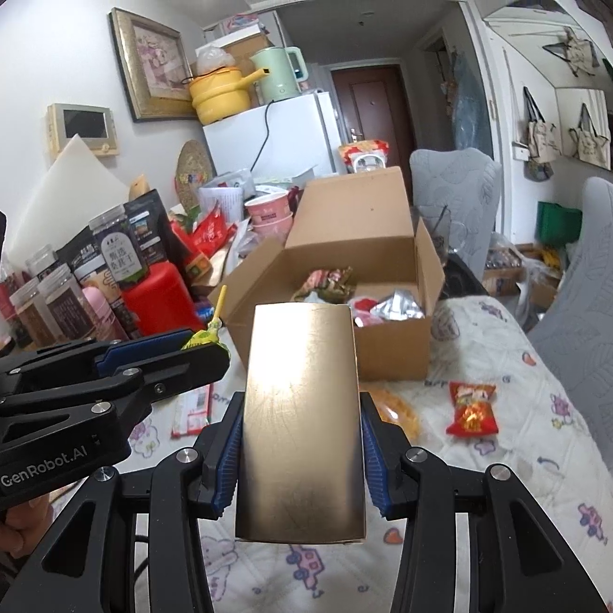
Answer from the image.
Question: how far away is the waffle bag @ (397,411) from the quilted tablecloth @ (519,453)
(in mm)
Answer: 134

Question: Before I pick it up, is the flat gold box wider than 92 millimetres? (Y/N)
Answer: N

